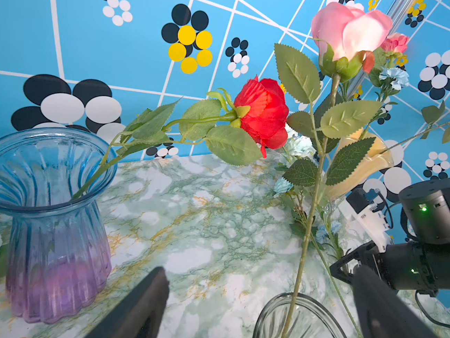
### If you want to line up with the blue vase seen at [27, 173], is it a left or a right move?
Left, that's it.

### You're trying to reach the stem seen at [336, 76]. Move left or right?
I'd say right.

### Give the straight-line distance between the red rose seen at [262, 95] and the tool tip.
It's 17.5 centimeters.

### find the forward offset of the stem seen at [336, 76] from the fingertips along the gripper's axis
Close to 15.3 centimeters.

### Forward gap along the approach axis between gripper tips and the blue vase seen at [27, 173]?
The blue vase seen at [27, 173]: 12.6 centimeters.

